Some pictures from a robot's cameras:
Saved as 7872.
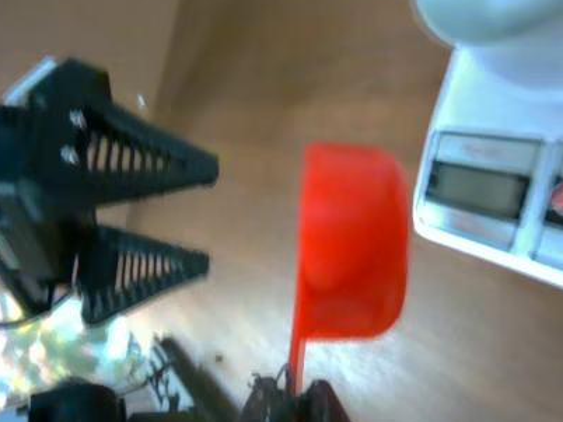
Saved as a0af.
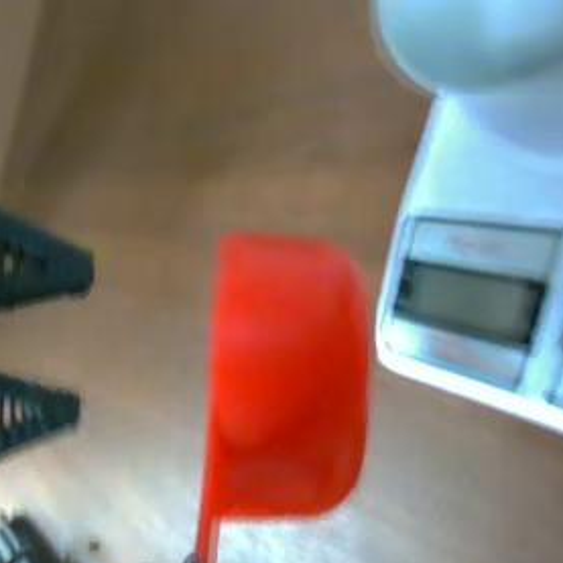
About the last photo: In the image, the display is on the right.
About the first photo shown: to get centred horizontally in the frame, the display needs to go left.
